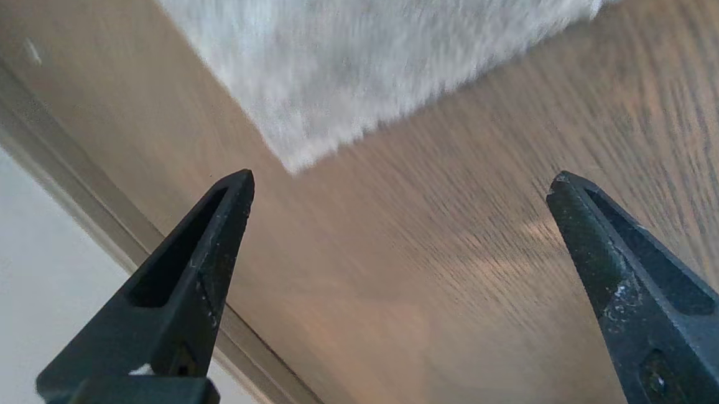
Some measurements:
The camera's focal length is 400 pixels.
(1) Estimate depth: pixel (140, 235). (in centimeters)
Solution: About 62.5 centimetres.
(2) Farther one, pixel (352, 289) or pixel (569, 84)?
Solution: Pixel (352, 289).
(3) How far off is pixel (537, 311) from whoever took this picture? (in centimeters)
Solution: About 28.3 centimetres.
